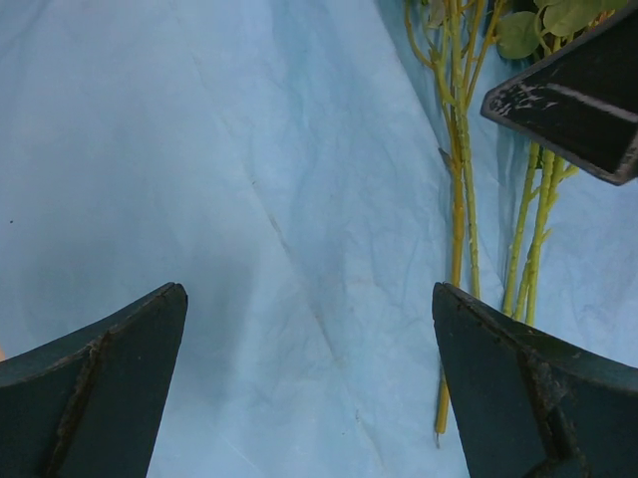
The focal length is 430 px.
sensor-to-pixel (399,222) distance (inches):
10.6
sensor-to-pixel (535,83) distance (inches):
7.6
pixel (61,198) depth (from camera) (inches):
7.8
pixel (246,25) camera distance (inches):
9.9
Distance (pixel (386,313), pixel (548,398)) (inches):
7.1
camera-to-pixel (386,313) distance (inches):
10.1
pixel (548,398) or pixel (119,313) farther away:
pixel (119,313)
